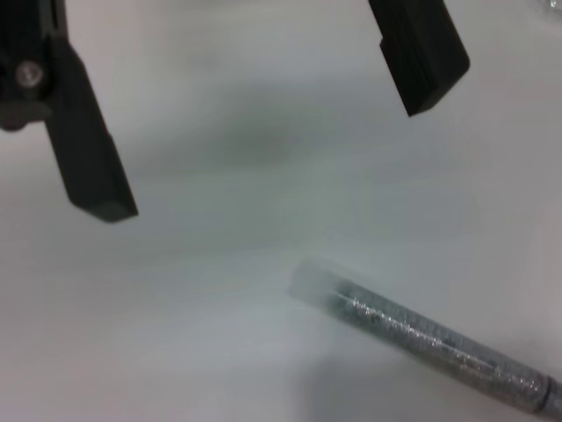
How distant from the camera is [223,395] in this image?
0.201 m

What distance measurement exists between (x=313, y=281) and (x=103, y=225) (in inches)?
3.59

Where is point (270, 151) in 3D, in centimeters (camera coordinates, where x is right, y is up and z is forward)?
(-0.7, 2.7, 23.3)

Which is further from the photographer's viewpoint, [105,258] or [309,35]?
[309,35]

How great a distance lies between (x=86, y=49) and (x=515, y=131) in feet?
0.652

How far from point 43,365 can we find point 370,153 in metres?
0.157

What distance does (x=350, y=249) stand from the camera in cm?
21.7

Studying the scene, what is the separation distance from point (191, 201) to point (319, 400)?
0.095m

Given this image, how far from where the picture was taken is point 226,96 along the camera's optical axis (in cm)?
24.2

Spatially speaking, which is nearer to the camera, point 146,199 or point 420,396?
point 420,396

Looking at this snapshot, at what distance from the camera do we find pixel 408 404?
19.7 centimetres

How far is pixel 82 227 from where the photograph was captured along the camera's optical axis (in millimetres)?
225

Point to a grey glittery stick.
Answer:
(421,338)

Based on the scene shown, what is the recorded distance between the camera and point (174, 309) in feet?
0.695

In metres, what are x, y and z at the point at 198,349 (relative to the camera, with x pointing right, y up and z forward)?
(-0.034, -0.053, 0.206)

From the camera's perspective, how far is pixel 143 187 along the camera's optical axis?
230mm

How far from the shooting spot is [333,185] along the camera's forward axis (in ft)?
0.743
